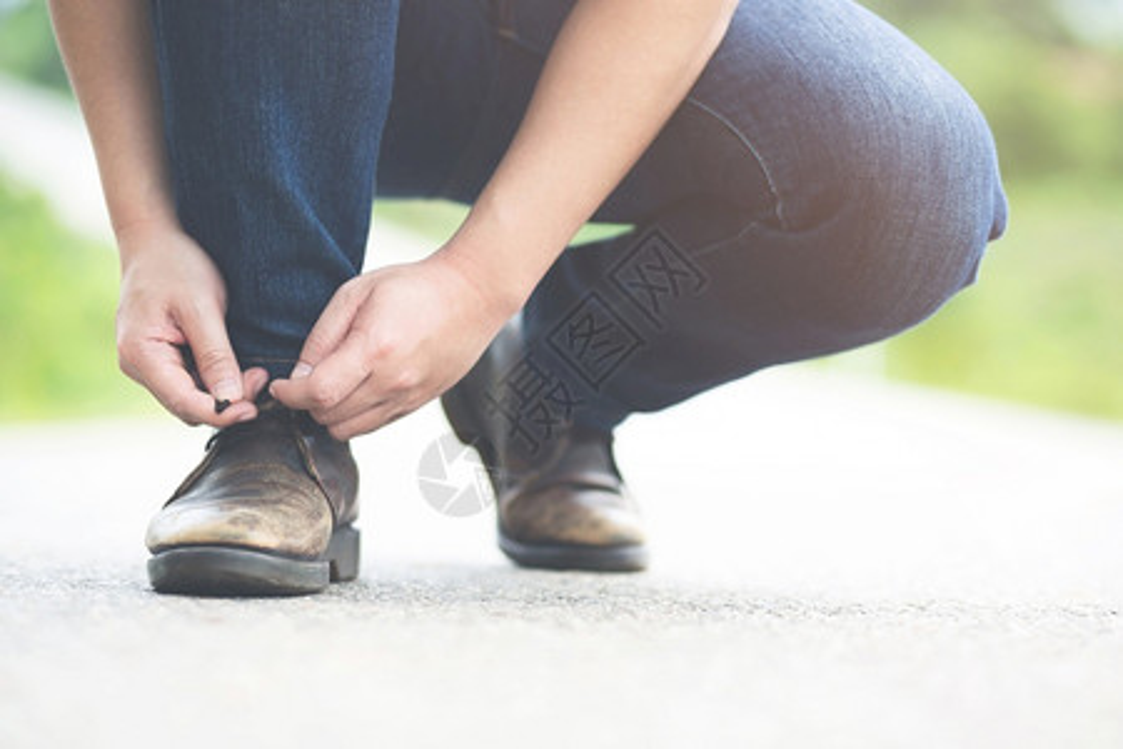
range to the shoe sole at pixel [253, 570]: 114.5 cm.
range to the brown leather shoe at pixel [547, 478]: 150.5 cm.
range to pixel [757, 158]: 133.9 cm.
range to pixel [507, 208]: 117.5 cm.
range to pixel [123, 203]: 126.1 cm.
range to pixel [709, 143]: 134.8 cm.
